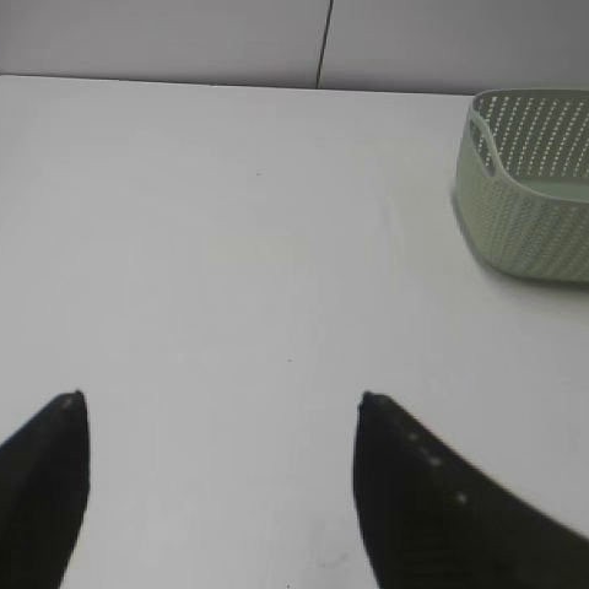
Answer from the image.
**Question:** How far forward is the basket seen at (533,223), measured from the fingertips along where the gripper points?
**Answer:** Estimated 32.4 cm.

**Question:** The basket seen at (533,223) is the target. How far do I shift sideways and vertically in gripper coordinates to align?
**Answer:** Shift 22.9 cm to the right and 4.7 cm down.

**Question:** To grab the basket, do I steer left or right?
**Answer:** Right, I think.

